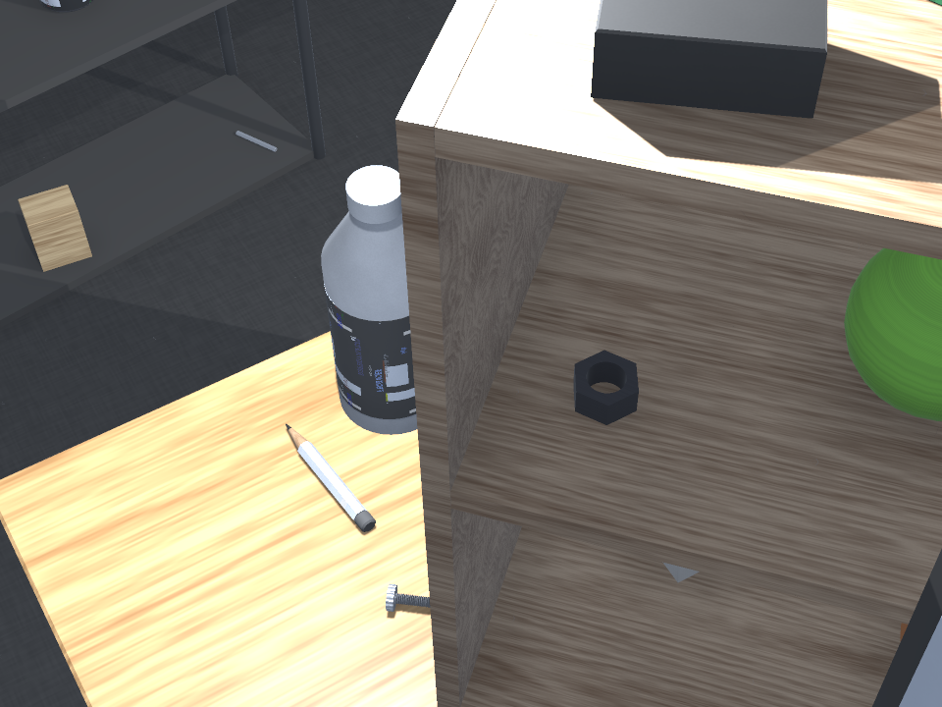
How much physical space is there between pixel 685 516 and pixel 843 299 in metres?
0.140

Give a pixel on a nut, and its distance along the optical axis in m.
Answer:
(607, 373), 0.606 m

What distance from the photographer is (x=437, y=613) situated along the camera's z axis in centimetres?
65.4

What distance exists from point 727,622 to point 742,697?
4.3 cm

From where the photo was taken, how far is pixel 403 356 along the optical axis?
79.5 cm

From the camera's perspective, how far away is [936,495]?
1.874 feet

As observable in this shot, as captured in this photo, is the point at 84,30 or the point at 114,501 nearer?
the point at 114,501

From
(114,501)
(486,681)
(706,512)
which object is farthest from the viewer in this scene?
(114,501)

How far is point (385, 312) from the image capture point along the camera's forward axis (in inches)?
30.10

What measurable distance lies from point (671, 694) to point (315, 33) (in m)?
1.737

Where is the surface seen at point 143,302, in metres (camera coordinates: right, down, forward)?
(-0.437, -0.067, 1.922)

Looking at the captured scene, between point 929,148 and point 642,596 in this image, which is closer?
point 929,148

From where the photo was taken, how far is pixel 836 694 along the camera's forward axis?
0.724 m

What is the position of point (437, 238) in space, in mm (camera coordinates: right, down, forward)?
(-11, -37, 464)

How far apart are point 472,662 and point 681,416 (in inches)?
8.00

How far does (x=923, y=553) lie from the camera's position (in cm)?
55.4

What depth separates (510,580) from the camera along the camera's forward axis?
2.523 feet

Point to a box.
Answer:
(712, 54)

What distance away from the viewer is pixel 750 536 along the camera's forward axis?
0.560 m
